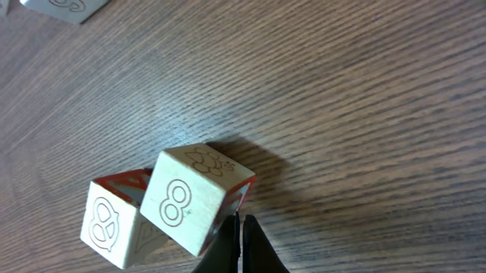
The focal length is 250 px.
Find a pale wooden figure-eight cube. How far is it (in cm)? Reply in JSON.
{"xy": [201, 183], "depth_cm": 8.4}
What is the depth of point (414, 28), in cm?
8.3
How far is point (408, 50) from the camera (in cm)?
8.4
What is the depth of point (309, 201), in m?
0.100
